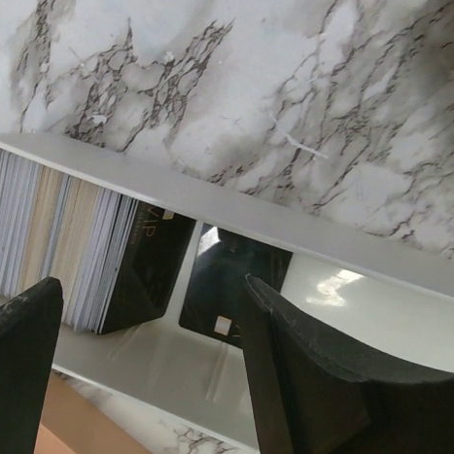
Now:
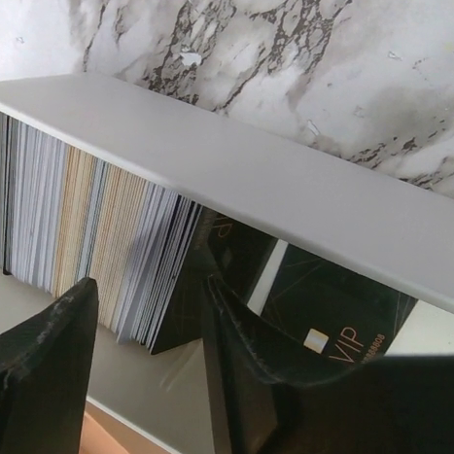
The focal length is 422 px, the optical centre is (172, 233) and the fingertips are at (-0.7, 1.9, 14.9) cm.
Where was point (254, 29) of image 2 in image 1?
[140, 100]
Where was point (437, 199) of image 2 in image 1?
[262, 202]
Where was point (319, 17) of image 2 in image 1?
[178, 93]
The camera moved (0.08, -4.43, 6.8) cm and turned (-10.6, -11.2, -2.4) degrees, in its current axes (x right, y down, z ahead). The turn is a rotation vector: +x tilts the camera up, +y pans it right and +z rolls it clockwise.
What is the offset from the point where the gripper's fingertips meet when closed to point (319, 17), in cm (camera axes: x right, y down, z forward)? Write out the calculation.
Same point in image 1: (178, 93)
Lens distortion: small
Without the rotation = (178, 93) rotated by (10.6, 11.2, 2.4) degrees = (275, -3)
Parallax in x = 275 - 319 = -44 px
Pixels from centre = 275 - 172 = 103 px
Depth = (focal length * move right - pixels from centre * move ahead) / parallax = (422 * 0.08 - 103 * 6.8) / (-44) = (33.76 - 700.4) / (-44) = -666.64 / (-44) = 15.2 cm
Right of the camera = (x - centre x) * depth / focal length = (319 - 172) * 15.2 / 422 = 5.3 cm
Down from the camera = (y - centre y) * depth / focal length = (17 - 233) * 15.2 / 422 = -7.8 cm
Offset = (right, down, depth) - fingertips = (5.3, -7.8, 15.2) - (-0.7, 1.9, 14.9) = (6.0, -9.7, 0.3) cm
Between the fingers? no
